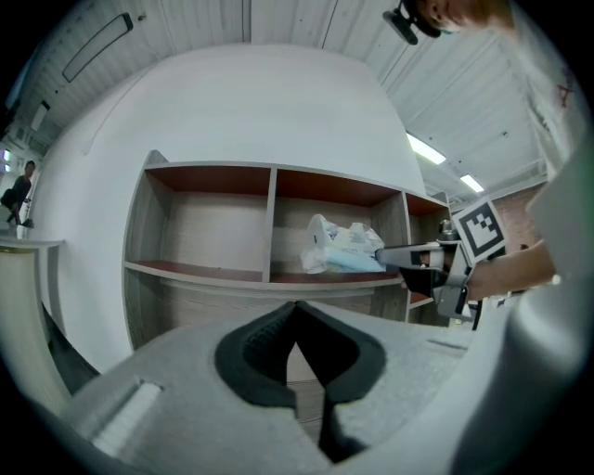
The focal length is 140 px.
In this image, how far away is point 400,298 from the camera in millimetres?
273

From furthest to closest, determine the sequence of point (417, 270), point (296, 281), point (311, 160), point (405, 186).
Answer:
1. point (405, 186)
2. point (311, 160)
3. point (296, 281)
4. point (417, 270)

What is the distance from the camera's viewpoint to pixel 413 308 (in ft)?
1.313

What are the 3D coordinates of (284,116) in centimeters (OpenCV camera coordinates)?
(-5.1, -44.7, 42.8)

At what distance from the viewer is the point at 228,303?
315mm

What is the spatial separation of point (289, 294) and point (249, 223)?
0.211 metres

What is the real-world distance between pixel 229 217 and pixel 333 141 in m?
0.436

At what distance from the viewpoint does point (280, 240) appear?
362 millimetres

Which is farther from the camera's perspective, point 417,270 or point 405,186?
point 405,186

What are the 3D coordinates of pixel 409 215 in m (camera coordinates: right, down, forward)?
(0.424, -0.078, 0.447)

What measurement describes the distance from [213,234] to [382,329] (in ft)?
1.257

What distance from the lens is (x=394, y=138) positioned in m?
0.514

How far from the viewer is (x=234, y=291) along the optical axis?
321 mm

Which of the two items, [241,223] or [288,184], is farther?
[241,223]

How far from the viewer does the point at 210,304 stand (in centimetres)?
30.6

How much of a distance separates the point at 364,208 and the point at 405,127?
2289 millimetres

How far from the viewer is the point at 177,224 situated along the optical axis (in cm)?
31.4

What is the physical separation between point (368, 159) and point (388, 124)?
1.138ft

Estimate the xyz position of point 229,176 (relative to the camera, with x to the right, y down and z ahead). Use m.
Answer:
(-0.146, -0.127, 0.268)

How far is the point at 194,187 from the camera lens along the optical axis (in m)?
0.309

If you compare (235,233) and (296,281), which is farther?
(235,233)

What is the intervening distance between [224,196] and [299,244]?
0.798 feet

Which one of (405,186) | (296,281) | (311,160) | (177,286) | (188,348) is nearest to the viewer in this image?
(188,348)
